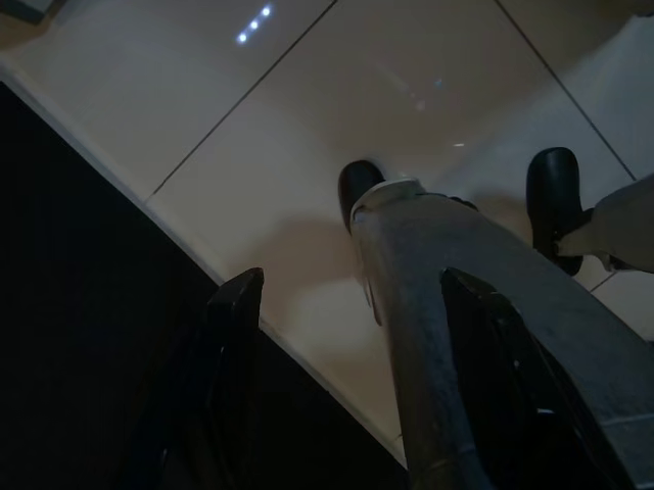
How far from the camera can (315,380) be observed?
659 mm

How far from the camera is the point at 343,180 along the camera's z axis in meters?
0.593

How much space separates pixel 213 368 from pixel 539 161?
0.608m

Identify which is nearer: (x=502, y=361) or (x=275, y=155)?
(x=502, y=361)

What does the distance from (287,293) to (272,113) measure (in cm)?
26.3

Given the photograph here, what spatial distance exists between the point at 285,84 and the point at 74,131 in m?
0.306

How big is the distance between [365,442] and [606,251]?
0.458 m

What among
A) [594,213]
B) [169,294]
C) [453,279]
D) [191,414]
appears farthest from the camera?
[169,294]

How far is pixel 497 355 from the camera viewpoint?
0.082m

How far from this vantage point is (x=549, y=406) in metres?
0.068

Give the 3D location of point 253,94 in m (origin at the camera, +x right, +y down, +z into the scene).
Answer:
(-0.107, -0.206, 0.577)

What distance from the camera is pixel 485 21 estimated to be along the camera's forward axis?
54.5 cm

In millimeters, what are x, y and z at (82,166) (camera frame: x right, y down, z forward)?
(-354, -107, 587)

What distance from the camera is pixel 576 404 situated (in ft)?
0.198

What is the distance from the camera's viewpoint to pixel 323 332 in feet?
2.092

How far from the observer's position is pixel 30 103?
0.571 meters

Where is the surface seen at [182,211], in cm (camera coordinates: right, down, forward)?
(-21.6, -4.4, 60.6)

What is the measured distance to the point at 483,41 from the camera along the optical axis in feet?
1.804

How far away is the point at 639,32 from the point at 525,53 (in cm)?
14.6

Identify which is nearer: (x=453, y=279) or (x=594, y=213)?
(x=453, y=279)

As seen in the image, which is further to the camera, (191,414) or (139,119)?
(139,119)

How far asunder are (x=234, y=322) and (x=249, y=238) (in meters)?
0.537

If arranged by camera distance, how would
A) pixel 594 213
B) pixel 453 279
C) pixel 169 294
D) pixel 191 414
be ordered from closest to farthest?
pixel 191 414 < pixel 453 279 < pixel 594 213 < pixel 169 294
